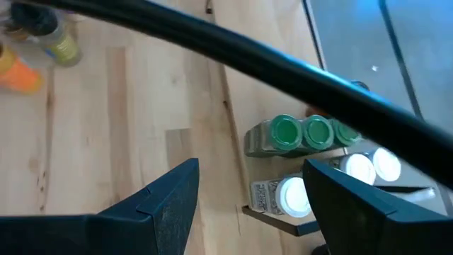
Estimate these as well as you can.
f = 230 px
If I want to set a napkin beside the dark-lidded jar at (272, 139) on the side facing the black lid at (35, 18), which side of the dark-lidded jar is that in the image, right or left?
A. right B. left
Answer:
B. left
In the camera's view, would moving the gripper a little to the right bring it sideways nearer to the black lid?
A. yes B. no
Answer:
B. no
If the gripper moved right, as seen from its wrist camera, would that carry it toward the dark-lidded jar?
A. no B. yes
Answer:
B. yes
